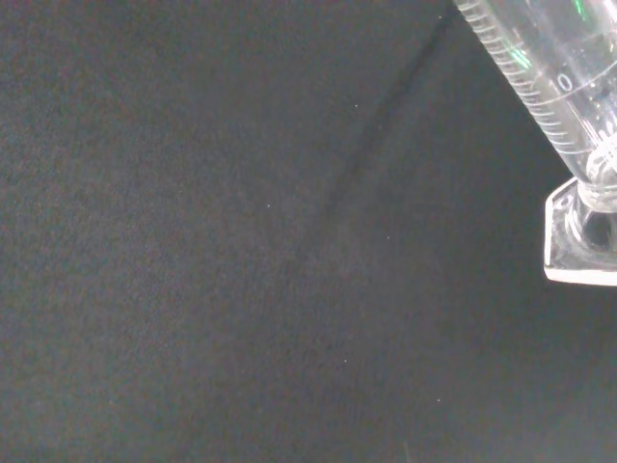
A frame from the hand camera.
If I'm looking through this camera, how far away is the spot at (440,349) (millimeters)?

357 mm.

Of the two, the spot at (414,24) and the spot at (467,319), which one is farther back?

The spot at (467,319).

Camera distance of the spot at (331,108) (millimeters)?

293 mm.

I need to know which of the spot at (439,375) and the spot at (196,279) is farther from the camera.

The spot at (439,375).

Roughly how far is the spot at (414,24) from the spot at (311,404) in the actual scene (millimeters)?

214 mm.

